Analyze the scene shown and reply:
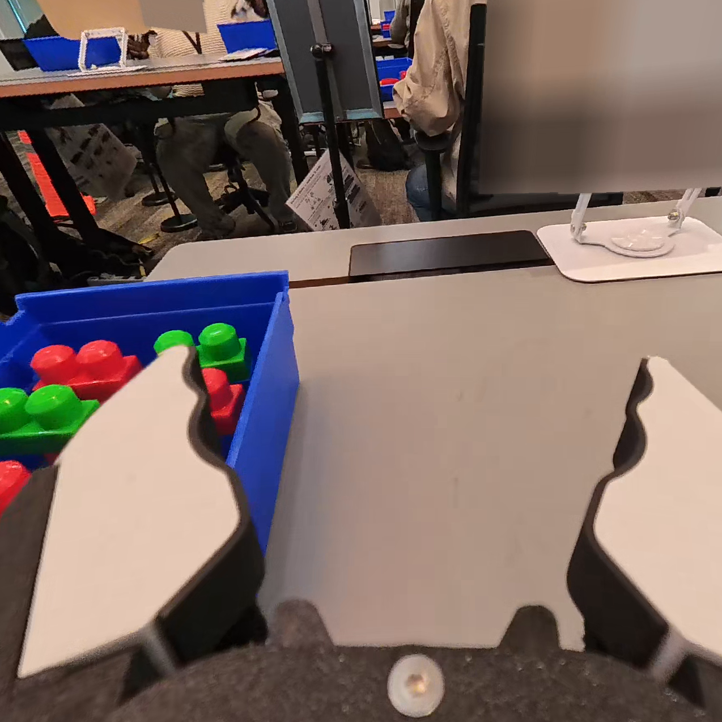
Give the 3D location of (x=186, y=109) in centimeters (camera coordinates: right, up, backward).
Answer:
(-59.4, 87.9, -171.6)

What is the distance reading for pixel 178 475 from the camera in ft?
0.272

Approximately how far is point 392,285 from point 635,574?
1.658 feet

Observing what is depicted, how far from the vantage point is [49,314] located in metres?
0.402

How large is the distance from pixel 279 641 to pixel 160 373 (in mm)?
71

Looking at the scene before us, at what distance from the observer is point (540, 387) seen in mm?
372

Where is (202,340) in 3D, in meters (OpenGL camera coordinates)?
(-0.115, 0.015, -0.360)

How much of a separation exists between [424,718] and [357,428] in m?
0.323

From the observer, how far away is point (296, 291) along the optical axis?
1.868ft

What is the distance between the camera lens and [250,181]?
345.3cm

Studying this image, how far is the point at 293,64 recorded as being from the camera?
116.0cm

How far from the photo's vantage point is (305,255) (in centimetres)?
64.9

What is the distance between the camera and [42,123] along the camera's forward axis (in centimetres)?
183.0

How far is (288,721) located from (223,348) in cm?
32.8

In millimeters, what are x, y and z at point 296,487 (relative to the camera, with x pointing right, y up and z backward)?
(-44, -90, -332)

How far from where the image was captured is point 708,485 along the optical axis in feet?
0.236
